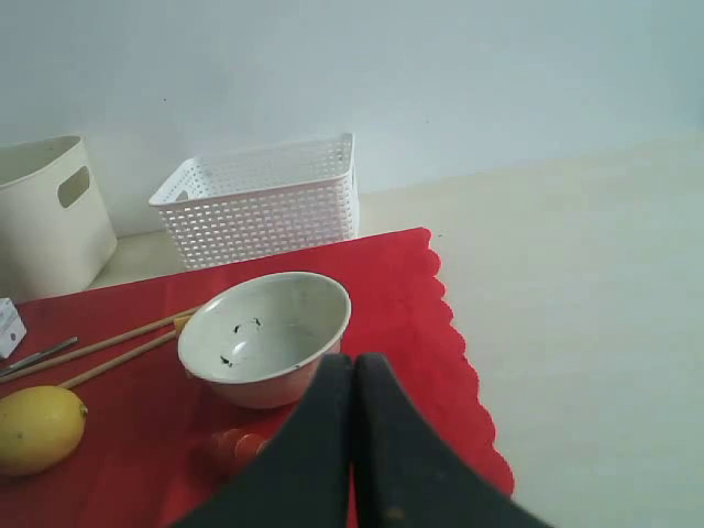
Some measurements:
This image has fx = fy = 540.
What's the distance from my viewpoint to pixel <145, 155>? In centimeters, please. Somewhere near 67.7 cm.
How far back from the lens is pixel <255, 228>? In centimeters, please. Roughly 56.2 cm from the viewpoint.
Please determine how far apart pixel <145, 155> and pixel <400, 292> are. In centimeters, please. About 38.8 cm.
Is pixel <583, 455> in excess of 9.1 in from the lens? yes
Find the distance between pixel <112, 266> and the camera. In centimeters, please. Somewhere near 64.7 cm.
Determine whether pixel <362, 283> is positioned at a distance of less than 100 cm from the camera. yes
